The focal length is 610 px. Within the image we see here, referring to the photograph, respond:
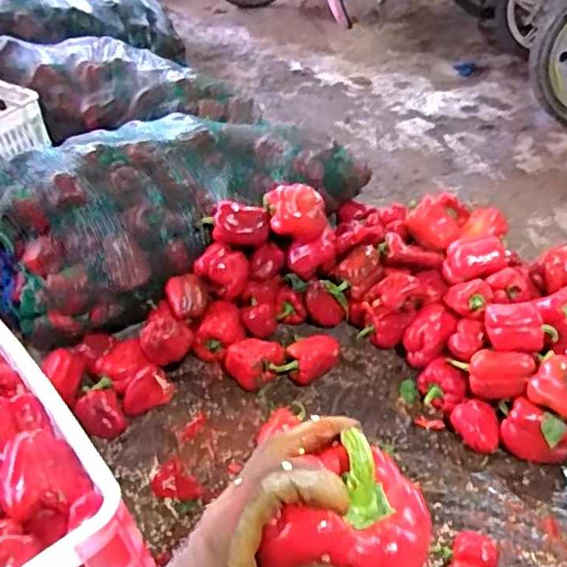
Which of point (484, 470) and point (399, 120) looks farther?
point (399, 120)

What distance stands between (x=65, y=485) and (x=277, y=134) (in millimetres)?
854

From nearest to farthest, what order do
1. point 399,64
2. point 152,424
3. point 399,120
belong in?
point 152,424 < point 399,120 < point 399,64

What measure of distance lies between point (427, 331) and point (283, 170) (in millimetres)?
453

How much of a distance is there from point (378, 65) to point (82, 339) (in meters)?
1.452

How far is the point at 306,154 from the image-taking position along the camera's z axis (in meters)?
1.287

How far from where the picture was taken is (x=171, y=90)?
1.485 metres

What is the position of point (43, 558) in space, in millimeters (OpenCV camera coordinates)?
(-221, 255, 568)

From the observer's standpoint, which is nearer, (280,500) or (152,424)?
(280,500)

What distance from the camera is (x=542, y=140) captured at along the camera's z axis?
5.531 feet

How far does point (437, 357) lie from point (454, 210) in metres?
0.352

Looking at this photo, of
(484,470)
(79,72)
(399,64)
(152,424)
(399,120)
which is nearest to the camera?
(484,470)

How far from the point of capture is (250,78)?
2060 mm

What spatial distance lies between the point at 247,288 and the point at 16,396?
1.664ft

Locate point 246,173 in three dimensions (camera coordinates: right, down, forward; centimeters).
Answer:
(-7.1, -22.1, 126.1)

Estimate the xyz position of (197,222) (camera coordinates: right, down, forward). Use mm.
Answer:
(-155, -110, 1138)

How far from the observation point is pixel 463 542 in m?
0.794

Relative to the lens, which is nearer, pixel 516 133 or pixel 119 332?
pixel 119 332

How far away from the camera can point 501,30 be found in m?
2.197

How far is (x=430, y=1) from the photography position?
2419 mm

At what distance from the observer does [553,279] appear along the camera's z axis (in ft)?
3.658

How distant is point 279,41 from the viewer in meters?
2.234

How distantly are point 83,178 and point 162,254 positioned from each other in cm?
18.9
